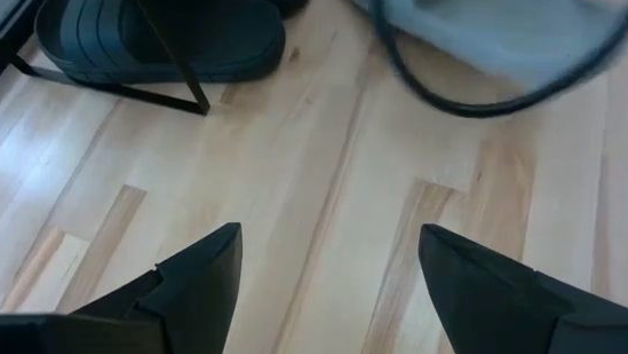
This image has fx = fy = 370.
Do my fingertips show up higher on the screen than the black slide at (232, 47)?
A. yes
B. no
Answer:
B. no
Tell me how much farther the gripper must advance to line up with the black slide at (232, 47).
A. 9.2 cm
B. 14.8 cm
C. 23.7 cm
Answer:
C. 23.7 cm
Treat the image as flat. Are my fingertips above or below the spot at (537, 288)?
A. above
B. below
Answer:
A. above
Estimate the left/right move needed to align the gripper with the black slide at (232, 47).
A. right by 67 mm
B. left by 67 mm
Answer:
B. left by 67 mm
